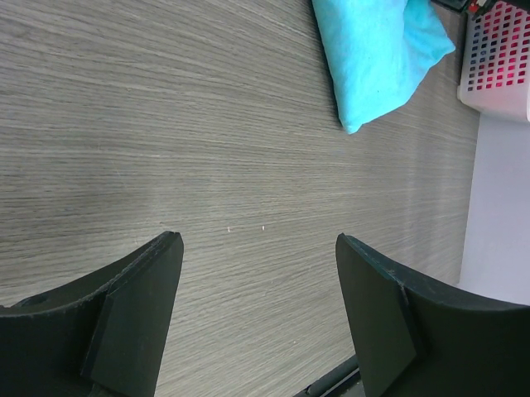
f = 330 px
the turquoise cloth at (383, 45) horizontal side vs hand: right
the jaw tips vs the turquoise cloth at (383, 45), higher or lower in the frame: lower
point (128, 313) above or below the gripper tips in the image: below
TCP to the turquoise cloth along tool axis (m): 0.200
